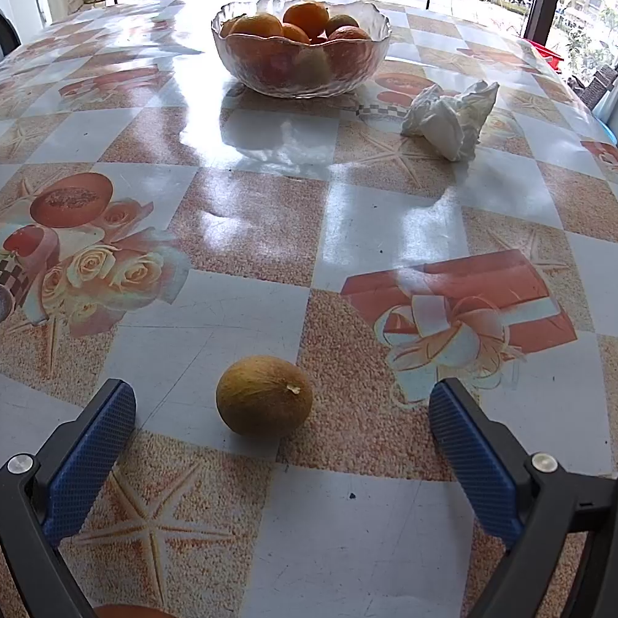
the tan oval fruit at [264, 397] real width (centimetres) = 2.6
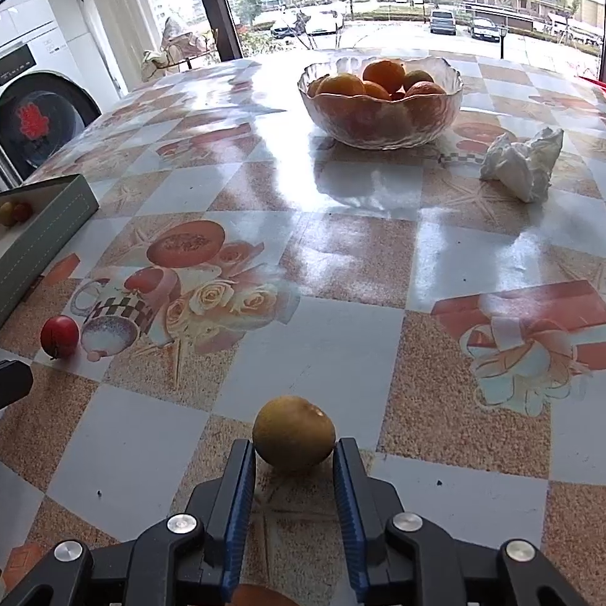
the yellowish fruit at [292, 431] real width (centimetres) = 2.6
